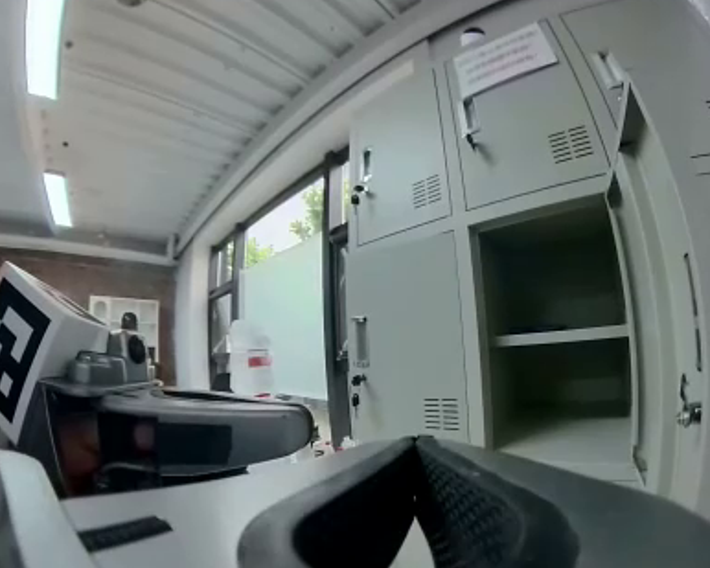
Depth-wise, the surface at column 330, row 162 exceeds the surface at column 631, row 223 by 1.78 metres.
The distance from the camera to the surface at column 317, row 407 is 1.99 metres.
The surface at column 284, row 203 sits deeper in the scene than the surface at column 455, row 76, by 2.11 metres.
